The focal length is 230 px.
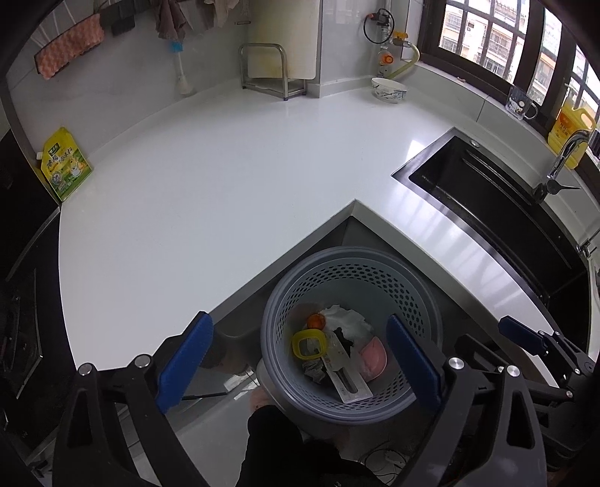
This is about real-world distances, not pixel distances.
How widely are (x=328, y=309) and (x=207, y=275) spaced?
1.135 feet

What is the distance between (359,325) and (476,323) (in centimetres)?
29.1

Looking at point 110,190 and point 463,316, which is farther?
point 110,190

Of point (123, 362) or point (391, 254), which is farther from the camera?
point (391, 254)

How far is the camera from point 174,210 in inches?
12.13

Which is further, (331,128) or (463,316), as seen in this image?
(331,128)

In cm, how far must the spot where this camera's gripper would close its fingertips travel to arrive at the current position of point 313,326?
40.7

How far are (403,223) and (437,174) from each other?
38.8 centimetres

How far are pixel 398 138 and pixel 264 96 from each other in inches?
15.37

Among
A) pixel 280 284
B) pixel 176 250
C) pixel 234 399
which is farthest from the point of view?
pixel 234 399

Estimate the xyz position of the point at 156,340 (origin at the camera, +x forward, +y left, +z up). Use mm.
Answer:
(208, 162, -101)

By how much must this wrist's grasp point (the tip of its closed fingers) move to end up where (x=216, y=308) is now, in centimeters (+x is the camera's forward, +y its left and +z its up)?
(10.5, 9.2, -2.9)

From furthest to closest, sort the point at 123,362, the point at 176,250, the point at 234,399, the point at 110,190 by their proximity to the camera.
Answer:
the point at 234,399, the point at 110,190, the point at 176,250, the point at 123,362

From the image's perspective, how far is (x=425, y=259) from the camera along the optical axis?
0.919 feet

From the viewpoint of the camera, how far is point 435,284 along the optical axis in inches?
11.79

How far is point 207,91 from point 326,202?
0.570m

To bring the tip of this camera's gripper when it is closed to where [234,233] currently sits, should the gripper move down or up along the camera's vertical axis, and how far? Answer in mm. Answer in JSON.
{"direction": "up", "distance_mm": 57}

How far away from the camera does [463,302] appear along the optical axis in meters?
0.256

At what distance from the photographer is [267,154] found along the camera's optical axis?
377 mm

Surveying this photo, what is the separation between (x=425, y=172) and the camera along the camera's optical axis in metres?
0.424

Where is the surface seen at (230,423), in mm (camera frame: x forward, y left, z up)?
(756, 302, -746)

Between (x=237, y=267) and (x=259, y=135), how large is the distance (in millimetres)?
295

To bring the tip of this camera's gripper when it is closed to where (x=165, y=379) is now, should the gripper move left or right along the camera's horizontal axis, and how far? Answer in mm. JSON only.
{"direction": "left", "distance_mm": 48}

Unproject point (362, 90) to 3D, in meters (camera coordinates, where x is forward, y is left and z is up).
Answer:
(0.595, -0.205, 0.524)

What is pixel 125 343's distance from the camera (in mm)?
200

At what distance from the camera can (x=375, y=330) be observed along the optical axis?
0.500 metres

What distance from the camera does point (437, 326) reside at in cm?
28.1
